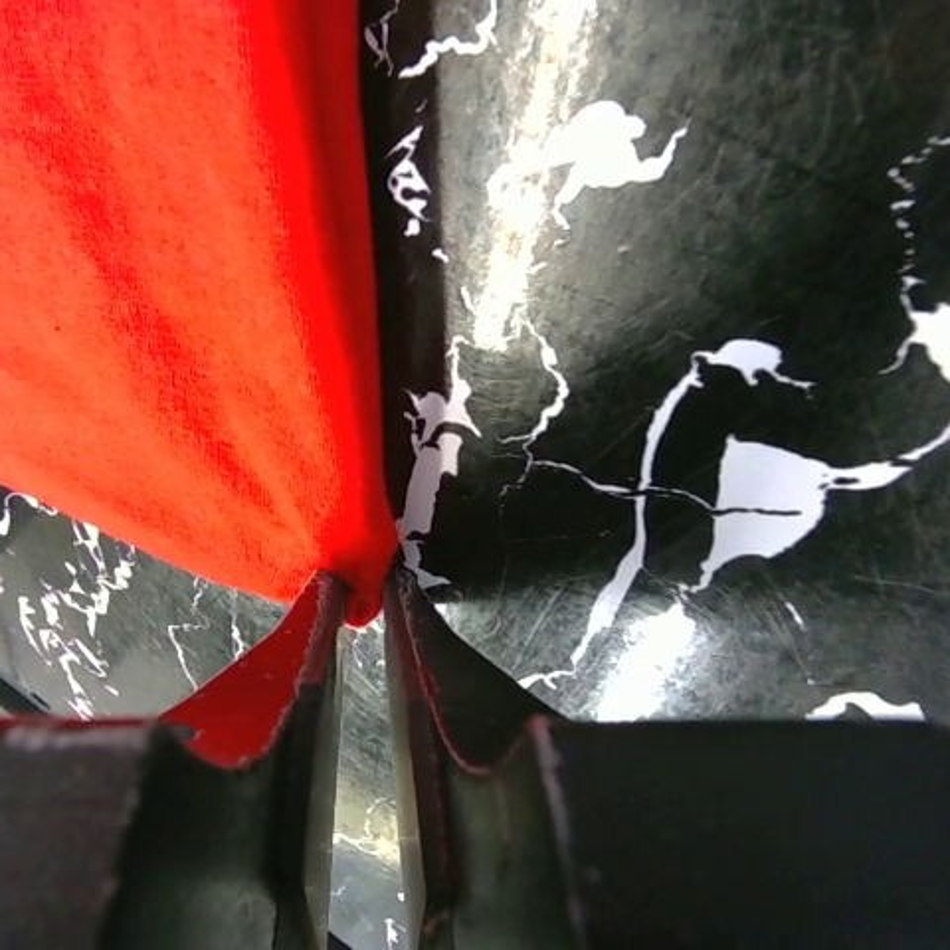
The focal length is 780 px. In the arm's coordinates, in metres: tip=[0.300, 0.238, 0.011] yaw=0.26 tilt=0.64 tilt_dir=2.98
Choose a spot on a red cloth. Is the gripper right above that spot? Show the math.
Red cloth: at (58, 236)
Where the gripper would land: (362, 584)
Gap right in the image ≈ -0.053 m
Gap up in the image ≈ 0.062 m
Image right, in the arm's axes = (cos(yaw), sin(yaw)) = (cos(0.26), sin(0.26)) = (0.966, 0.257)
Image up, in the arm's axes = (-sin(yaw), cos(yaw)) = (-0.257, 0.966)
Move = gap right × image right + gap up × image up = -0.053 × (0.966, 0.257) + 0.062 × (-0.257, 0.966) = (-0.067, 0.046) m
New position = tip + move = (0.300, 0.238) + (-0.067, 0.046) = (0.233, 0.284) m
Length of the move = √((-0.067)² + 0.046²) = 0.081 m
Lined up (within 0.02 m)? 0.081 ≥ 0.02, so no
